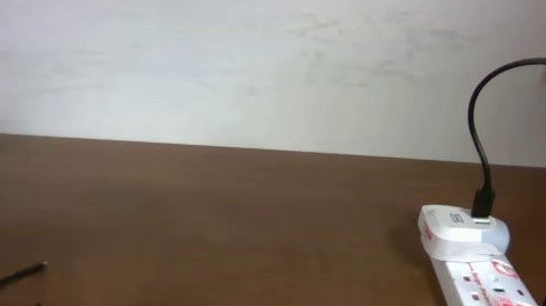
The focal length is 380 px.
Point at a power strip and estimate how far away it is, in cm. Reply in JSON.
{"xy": [487, 293], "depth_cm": 31.0}
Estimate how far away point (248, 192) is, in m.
0.504
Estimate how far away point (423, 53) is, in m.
0.530
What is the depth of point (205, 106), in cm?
60.8
